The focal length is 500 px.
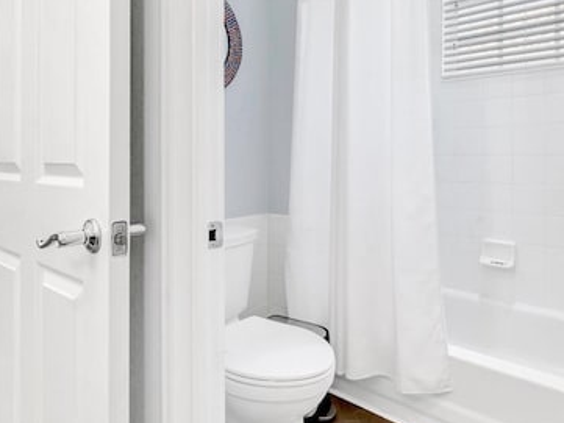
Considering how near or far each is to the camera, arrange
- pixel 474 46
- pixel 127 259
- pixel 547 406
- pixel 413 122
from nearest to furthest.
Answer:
pixel 127 259 → pixel 547 406 → pixel 413 122 → pixel 474 46

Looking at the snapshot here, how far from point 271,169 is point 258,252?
1.28 ft

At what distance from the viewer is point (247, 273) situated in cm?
189

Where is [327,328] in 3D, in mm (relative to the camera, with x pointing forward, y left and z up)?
(2028, -188, -462)

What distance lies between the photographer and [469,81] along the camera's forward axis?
2.12 meters

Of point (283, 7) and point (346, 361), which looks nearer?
point (346, 361)

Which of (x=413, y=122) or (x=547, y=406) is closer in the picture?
(x=547, y=406)

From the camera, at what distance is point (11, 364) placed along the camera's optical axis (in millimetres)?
1211

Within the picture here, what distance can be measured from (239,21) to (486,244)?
57.7 inches

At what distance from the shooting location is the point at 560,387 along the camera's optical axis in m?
1.42

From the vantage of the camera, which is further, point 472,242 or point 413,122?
point 472,242

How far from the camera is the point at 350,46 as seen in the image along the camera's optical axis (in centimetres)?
180

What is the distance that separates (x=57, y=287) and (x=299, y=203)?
45.8 inches

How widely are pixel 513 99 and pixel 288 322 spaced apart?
1334mm

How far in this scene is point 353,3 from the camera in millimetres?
1796

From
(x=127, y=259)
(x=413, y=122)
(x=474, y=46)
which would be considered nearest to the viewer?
(x=127, y=259)

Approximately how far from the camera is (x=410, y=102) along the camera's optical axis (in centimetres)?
171

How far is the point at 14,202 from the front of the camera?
46.6 inches

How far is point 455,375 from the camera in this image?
169cm

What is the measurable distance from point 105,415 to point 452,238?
171 cm

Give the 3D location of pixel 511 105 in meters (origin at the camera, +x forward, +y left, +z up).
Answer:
(1.99, -0.97, 0.45)

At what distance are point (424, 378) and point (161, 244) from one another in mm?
1144

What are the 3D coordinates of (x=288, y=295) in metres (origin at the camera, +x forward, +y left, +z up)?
(2.13, -0.03, -0.35)
